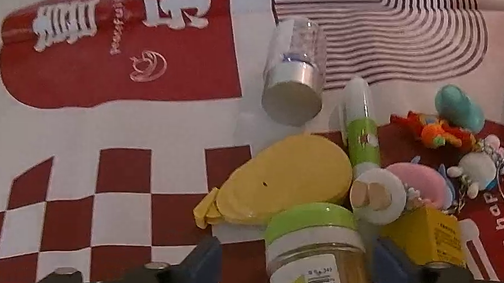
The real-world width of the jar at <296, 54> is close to 3.8 centimetres.
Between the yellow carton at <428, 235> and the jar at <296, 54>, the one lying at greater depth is the jar.
